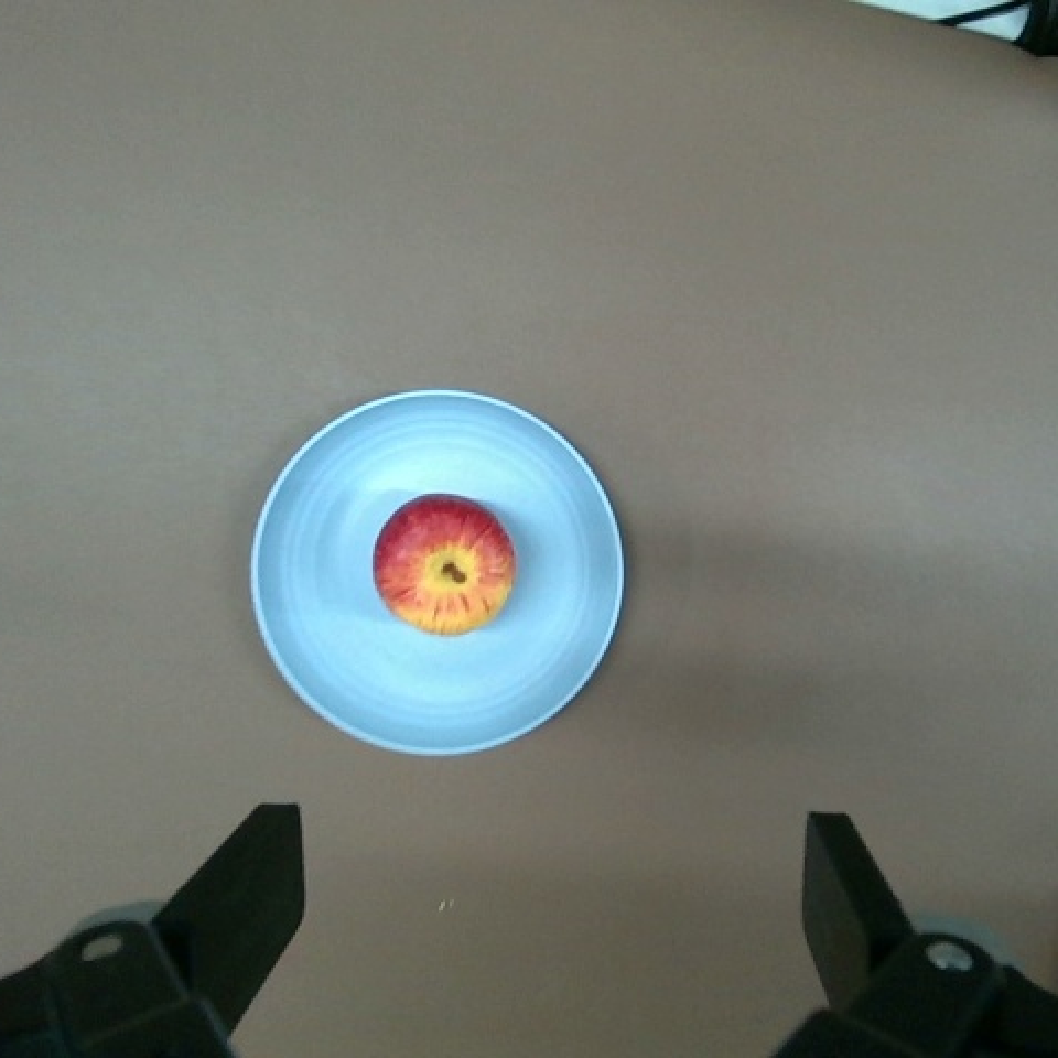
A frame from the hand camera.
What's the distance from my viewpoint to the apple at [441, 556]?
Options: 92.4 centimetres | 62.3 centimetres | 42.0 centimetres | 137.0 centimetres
42.0 centimetres
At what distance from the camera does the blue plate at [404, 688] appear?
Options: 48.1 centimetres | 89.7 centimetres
48.1 centimetres
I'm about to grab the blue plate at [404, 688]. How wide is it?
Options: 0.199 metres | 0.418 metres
0.199 metres
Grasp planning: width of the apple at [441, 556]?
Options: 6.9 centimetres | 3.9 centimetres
6.9 centimetres
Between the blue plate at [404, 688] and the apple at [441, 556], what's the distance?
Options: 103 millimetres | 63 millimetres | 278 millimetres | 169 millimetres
103 millimetres
